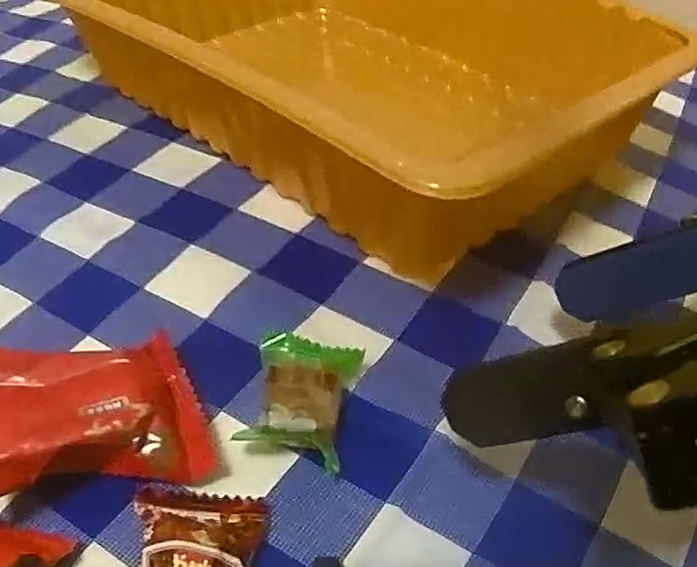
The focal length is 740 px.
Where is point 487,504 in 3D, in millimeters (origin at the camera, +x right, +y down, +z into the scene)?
(40, 59, 196)

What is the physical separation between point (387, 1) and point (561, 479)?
12.24 inches

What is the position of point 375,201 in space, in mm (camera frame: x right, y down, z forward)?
(9, -26, 240)

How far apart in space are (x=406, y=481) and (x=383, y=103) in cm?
21.5

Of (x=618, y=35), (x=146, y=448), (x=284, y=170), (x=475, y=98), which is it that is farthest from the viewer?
(x=475, y=98)

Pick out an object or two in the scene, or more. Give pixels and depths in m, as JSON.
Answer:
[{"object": "bigger red pouch", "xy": [81, 410], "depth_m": 0.182}, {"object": "green-ended candy", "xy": [298, 397], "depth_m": 0.203}, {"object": "blue-and-white checked table", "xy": [40, 159], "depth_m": 0.314}]

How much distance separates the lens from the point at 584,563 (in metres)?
0.184

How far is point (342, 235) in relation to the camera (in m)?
0.278

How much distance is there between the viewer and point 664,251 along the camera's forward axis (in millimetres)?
195

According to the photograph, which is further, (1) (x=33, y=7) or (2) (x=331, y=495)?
(1) (x=33, y=7)

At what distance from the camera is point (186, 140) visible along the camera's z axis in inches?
12.92

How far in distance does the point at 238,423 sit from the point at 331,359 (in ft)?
0.107

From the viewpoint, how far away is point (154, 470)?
0.618 ft

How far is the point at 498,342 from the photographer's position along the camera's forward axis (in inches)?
9.55

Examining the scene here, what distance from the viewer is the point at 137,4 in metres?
0.369

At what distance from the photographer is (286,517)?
0.618 ft

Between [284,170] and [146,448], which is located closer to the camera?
[146,448]

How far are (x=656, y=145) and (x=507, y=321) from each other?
0.173 m
